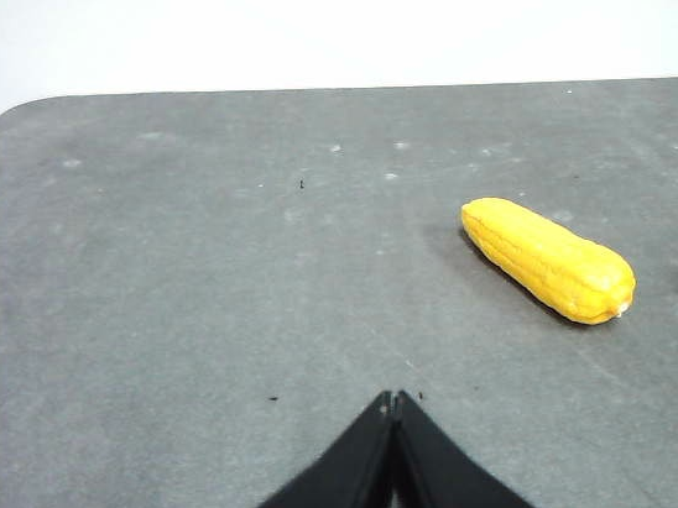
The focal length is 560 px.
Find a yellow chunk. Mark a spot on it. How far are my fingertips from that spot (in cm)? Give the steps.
Where the fingertips would meet: at (392, 409), depth ≈ 13.3 cm
Yellow chunk: at (579, 277), depth ≈ 29.6 cm
Ahead = object depth - fingertip depth = 29.6 - 13.3 = 16.3 cm
Right of the fingertips ≈ 9.8 cm
Down from the fingertips ≈ -3.7 cm
Total distance = sqrt(ahead^2 + right^2 + down^2) = sqrt(16.3^2 + 9.8^2 + (-3.7)^2) = 19.4 cm
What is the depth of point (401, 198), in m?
0.45
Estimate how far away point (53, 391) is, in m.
0.28
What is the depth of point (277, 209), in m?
0.43
